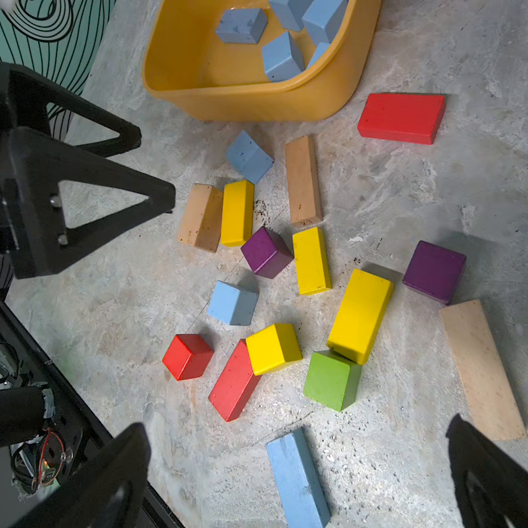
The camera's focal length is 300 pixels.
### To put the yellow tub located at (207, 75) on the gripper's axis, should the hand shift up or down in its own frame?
Up

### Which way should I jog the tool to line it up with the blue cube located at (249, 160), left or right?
Left

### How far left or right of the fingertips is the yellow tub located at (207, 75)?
10.5 cm to the left

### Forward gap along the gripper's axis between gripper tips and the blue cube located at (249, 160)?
23.3 cm

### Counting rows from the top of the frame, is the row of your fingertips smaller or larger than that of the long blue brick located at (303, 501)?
Smaller

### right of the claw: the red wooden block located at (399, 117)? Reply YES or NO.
YES

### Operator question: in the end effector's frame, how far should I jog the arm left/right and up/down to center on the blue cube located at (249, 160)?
4.1 cm to the left / 4.4 cm up

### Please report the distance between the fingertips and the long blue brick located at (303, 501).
16.6 cm

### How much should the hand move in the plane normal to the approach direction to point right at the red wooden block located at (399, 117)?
8.2 cm to the right / 7.9 cm up

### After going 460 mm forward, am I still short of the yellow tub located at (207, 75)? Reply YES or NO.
NO

